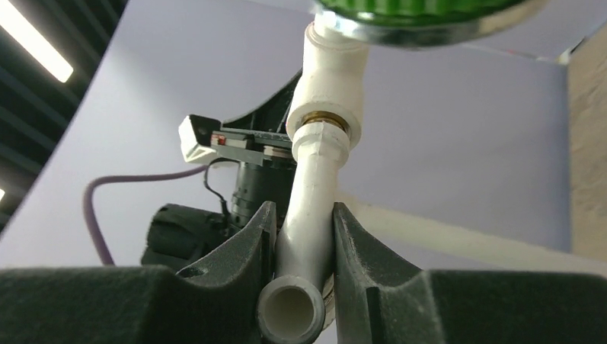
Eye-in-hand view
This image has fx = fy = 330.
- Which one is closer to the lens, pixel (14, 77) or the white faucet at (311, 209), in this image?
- The white faucet at (311, 209)
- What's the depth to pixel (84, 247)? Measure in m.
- 0.569 m
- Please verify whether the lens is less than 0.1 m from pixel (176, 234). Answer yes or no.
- No
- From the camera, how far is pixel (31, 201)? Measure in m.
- 0.614 m
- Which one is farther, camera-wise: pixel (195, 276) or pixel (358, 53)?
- Pixel (358, 53)
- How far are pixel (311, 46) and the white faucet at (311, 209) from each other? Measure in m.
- 0.083 m
